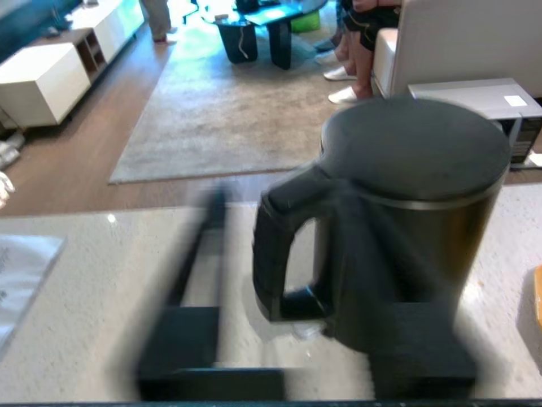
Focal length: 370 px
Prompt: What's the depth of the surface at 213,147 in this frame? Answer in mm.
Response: 2170 millimeters

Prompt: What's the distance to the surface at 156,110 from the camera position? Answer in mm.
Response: 2602 millimeters

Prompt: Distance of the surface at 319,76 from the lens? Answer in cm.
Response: 272.6 centimeters

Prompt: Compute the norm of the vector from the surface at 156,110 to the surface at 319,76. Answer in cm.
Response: 122.1 centimeters

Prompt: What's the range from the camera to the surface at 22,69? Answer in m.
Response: 2.344 meters

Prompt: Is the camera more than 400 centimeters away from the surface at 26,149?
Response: nope

